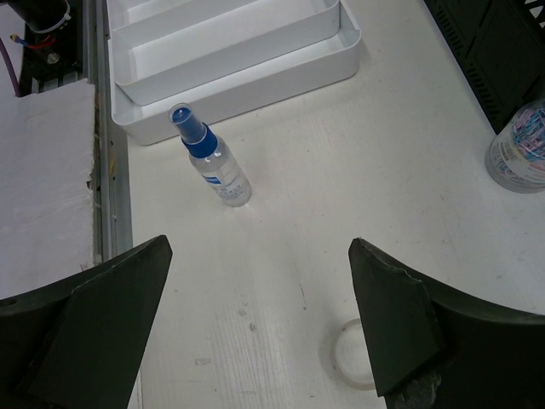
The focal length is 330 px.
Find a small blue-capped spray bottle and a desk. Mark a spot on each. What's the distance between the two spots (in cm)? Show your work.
Small blue-capped spray bottle: pixel (214, 157), depth ≈ 25.3 cm
Desk: pixel (341, 170), depth ≈ 32.4 cm
Offset in the image plane ≈ 11.1 cm
Depth offset = 32.4 - 25.3 = 7.1 cm
Straight-line distance = sqrt(offset in the image plane^2 + depth offset^2) = sqrt(11.1^2 + 7.1^2) = 13.2 cm
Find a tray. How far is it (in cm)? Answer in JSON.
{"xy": [231, 60], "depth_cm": 37.2}
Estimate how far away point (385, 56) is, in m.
0.362
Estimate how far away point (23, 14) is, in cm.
44.7
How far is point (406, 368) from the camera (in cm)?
8.8
